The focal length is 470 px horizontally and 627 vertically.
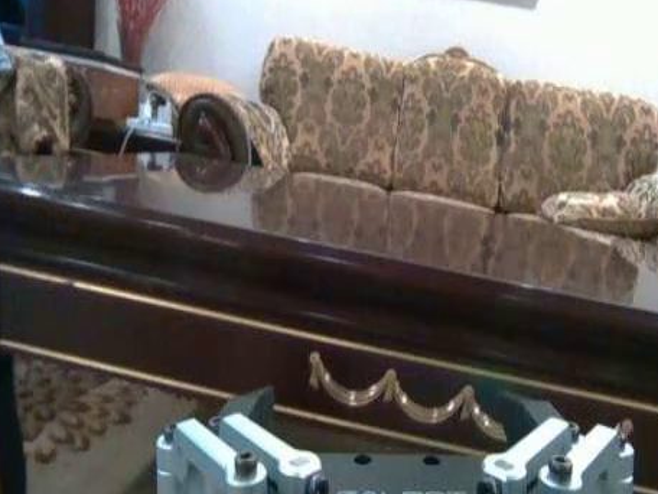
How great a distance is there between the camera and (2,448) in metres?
0.838

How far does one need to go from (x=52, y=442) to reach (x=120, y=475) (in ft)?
0.685

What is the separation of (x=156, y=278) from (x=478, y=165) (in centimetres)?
185.9

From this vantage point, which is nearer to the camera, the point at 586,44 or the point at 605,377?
the point at 605,377

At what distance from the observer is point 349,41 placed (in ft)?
8.649

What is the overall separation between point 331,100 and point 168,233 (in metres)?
1.802

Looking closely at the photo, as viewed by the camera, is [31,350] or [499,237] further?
[499,237]

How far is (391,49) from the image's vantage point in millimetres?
2602

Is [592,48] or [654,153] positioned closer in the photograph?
[654,153]

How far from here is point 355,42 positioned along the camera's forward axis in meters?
2.630

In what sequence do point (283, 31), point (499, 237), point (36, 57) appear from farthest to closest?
1. point (283, 31)
2. point (36, 57)
3. point (499, 237)

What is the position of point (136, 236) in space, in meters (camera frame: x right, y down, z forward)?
(-0.273, -0.012, 0.685)

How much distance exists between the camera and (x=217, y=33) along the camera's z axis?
2.757 meters

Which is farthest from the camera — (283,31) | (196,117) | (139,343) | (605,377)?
(283,31)

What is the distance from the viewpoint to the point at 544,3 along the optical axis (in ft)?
7.994

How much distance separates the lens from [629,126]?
2138mm

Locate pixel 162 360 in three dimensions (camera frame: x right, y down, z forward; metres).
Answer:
(-0.258, 0.131, 0.745)

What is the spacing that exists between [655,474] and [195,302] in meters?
0.691

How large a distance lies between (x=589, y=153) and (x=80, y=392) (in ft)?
7.192

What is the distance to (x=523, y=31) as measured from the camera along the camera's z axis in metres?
2.471

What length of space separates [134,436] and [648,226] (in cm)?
183.9

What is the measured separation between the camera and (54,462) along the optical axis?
1.096m

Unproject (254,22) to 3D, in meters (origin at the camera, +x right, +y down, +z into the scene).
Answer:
(-0.425, -0.968, 2.714)
